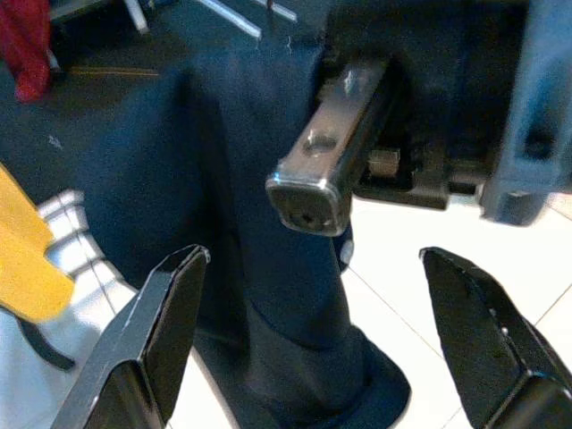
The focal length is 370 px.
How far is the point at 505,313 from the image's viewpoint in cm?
7.6

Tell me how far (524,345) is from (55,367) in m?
1.026

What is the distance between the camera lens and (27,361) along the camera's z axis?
33.75 inches

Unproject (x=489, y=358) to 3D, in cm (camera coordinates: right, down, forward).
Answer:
(4.2, 3.1, 7.5)

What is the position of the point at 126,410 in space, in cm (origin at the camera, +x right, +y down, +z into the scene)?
(-3.0, 3.7, 6.7)

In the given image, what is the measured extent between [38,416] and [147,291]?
3.248ft

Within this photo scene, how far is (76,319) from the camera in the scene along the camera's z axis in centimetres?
88.6

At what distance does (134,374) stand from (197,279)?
0.112ft

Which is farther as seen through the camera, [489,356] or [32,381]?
[32,381]

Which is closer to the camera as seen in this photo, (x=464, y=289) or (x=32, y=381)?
(x=464, y=289)

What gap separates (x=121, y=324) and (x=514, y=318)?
8.1 centimetres

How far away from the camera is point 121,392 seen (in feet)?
0.215

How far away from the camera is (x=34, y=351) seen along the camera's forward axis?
2.830 feet

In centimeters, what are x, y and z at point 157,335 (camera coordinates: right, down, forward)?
(-2.6, 2.4, 7.2)

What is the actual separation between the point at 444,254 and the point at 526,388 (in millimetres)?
40

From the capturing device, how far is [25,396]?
824mm

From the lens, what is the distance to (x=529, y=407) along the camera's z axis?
0.224 ft

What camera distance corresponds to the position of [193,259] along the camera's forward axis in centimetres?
9.6

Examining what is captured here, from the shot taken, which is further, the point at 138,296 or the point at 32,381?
the point at 32,381

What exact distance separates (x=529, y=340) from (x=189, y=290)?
0.076 m

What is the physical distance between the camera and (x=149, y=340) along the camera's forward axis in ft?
0.229
